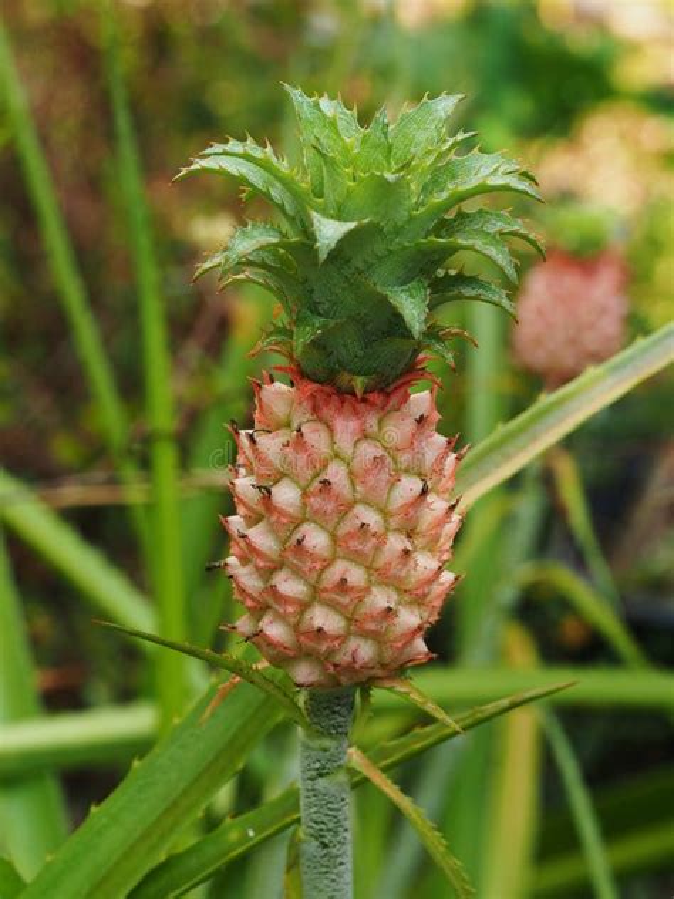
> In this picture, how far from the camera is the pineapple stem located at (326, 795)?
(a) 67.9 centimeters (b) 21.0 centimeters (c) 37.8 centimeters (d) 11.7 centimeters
c
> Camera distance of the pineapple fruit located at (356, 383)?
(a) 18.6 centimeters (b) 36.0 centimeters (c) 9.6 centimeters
b
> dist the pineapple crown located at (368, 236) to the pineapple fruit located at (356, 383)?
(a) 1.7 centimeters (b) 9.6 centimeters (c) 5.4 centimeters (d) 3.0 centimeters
d
